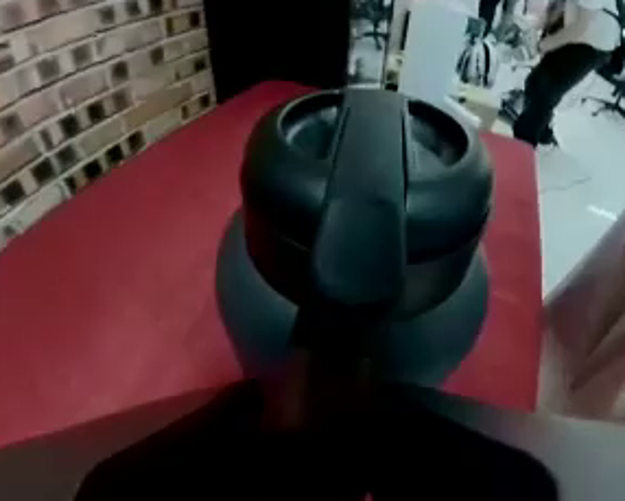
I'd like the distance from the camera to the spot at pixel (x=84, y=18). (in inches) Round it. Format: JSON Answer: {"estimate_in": 18}
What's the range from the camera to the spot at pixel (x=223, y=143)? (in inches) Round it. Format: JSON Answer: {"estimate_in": 20}
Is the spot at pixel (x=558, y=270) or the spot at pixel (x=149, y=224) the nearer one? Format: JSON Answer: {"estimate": "spot at pixel (x=149, y=224)"}
